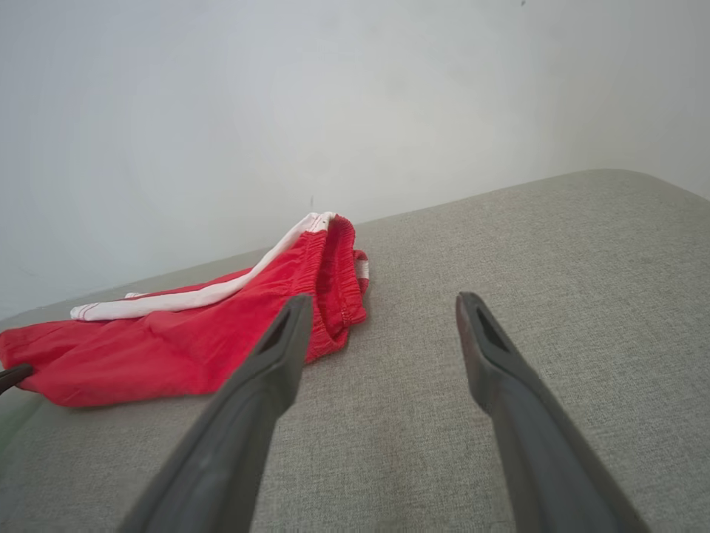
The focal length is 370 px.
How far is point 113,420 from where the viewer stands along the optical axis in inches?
10.69

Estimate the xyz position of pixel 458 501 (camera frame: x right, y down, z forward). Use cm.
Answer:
(4.7, 10.6, 14.9)

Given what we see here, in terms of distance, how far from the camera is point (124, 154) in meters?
0.60

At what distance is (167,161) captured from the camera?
599 millimetres

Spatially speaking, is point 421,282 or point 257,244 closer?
point 421,282

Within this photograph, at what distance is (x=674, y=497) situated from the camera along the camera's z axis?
0.12 meters

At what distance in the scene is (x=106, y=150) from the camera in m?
0.60

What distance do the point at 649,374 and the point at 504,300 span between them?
9.6 centimetres

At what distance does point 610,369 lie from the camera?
0.17 meters

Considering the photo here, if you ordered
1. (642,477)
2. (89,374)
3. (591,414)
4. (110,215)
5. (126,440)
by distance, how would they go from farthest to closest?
(110,215) > (89,374) > (126,440) > (591,414) > (642,477)

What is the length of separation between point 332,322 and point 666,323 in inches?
8.18

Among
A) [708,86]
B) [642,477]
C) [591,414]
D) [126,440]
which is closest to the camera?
[642,477]

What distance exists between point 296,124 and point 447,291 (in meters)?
0.40

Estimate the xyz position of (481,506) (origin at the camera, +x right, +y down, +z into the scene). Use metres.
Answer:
(0.055, 0.105, 0.144)

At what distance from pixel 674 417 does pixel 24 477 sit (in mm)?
386

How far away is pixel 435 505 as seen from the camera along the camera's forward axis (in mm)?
151

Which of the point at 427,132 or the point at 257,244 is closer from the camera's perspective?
the point at 427,132

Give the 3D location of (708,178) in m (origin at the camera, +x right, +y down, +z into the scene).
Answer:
(0.564, -0.145, 0.511)

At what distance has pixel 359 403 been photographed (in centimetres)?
20.8

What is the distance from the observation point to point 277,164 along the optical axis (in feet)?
1.92

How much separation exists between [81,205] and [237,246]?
253 mm

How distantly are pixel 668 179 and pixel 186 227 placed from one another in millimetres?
791

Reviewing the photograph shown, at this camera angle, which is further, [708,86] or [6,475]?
[708,86]
